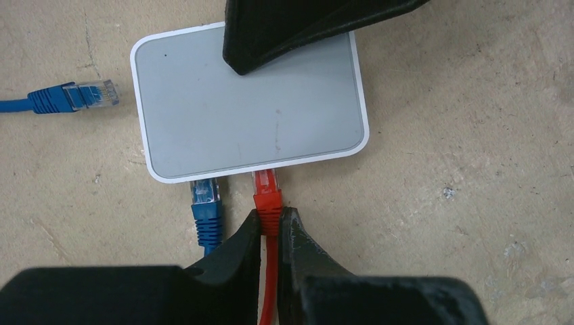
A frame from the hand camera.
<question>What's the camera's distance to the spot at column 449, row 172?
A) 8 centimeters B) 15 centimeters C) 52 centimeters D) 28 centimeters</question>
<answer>B</answer>
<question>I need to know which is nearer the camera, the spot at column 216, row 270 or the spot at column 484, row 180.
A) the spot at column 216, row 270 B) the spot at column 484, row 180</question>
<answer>A</answer>
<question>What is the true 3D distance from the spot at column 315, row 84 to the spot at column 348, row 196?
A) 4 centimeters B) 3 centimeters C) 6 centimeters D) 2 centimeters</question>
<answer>C</answer>
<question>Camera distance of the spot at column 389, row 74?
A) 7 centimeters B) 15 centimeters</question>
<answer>B</answer>
